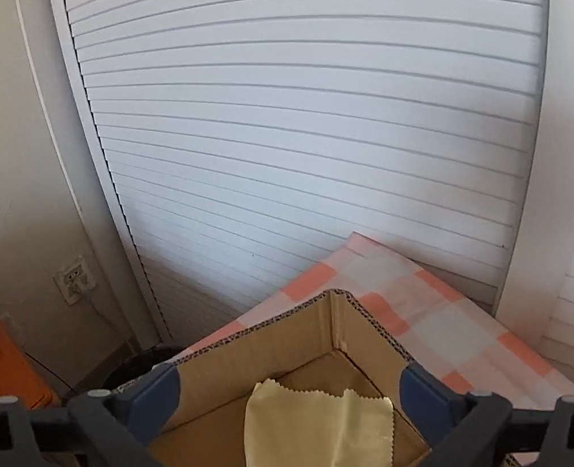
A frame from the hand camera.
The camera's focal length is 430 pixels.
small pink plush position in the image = Not in the image.
pale yellow cloth pixel = x=321, y=438
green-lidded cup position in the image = Can't see any green-lidded cup.
